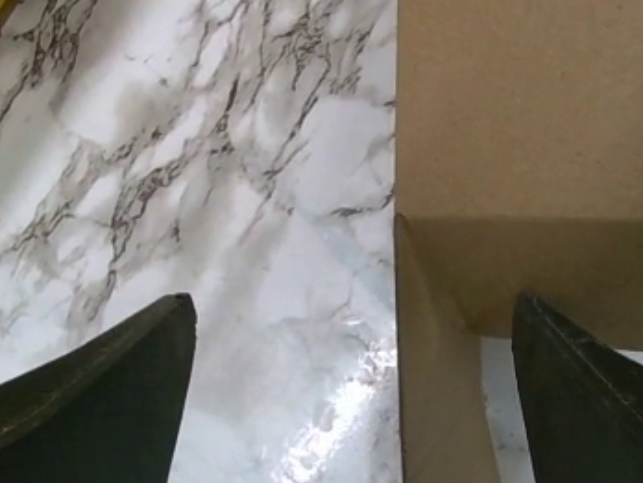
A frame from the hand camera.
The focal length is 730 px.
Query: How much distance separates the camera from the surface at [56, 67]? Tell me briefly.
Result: Somewhere near 0.281 meters.
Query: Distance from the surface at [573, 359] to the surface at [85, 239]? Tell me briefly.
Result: Around 0.213 meters, point to point.
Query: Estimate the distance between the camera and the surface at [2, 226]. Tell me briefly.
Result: Roughly 0.289 meters.
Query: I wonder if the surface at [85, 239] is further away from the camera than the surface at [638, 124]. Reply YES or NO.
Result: YES.
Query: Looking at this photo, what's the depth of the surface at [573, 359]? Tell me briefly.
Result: Its depth is about 0.103 meters.
